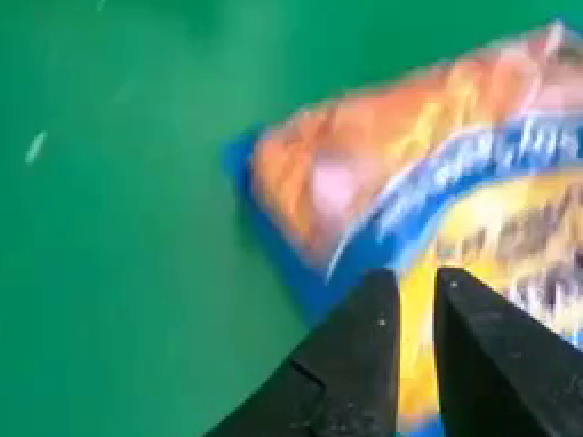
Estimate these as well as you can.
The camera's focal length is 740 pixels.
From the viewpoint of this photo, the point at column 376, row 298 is 9.4 cm away.
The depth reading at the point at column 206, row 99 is 27.3 cm.
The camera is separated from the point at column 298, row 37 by 28.8 cm.
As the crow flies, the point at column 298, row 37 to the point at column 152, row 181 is 8.2 cm.
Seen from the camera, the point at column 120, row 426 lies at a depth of 21.5 cm.
